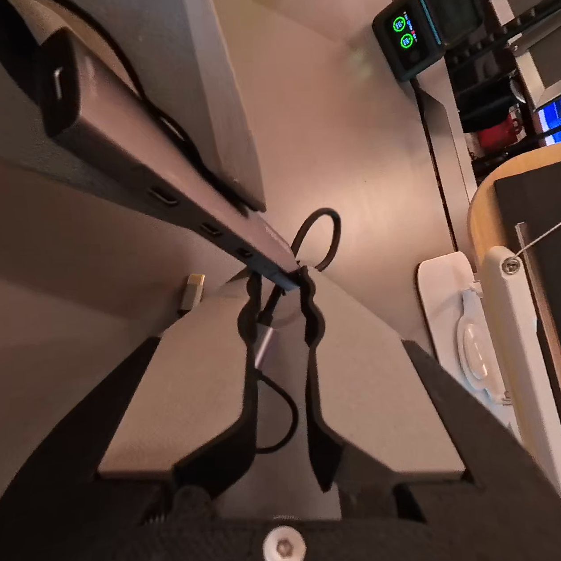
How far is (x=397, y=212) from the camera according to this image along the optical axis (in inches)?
14.24

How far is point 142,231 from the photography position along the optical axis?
0.553 ft

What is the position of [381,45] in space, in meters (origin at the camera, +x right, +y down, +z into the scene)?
(0.116, -0.265, 0.424)

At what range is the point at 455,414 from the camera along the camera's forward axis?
73 millimetres

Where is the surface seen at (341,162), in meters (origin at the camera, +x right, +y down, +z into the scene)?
(0.052, -0.098, 0.308)

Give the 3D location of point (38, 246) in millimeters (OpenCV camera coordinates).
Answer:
(-91, -12, 137)

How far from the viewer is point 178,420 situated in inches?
2.80

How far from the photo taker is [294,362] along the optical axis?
215mm

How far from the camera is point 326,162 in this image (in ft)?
0.955

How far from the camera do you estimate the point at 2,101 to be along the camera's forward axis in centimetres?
7.5

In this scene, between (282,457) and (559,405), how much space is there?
0.708ft

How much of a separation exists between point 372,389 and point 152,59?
0.271 ft

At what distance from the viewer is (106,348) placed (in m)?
0.144

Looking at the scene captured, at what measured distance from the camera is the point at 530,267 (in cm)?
26.2
